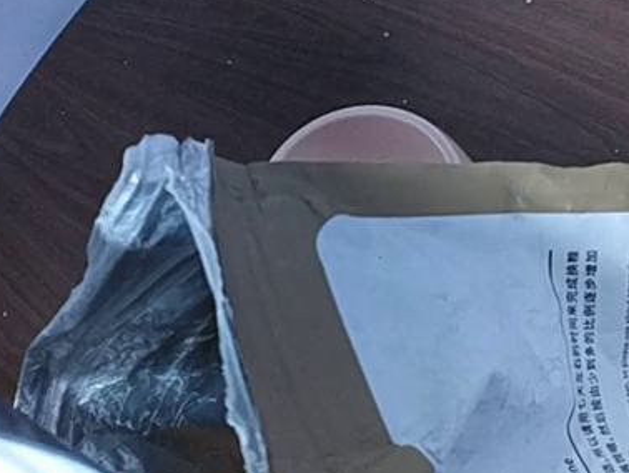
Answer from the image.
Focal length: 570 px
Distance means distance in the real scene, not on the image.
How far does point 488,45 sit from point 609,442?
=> ~35.0 cm
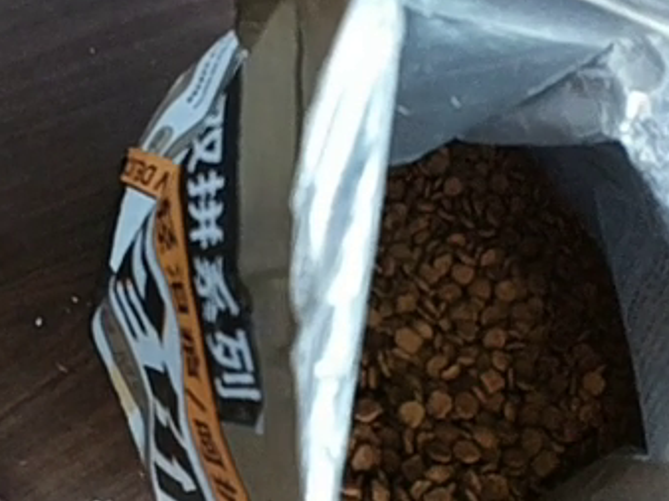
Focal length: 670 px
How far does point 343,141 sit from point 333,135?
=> ~0.1 cm
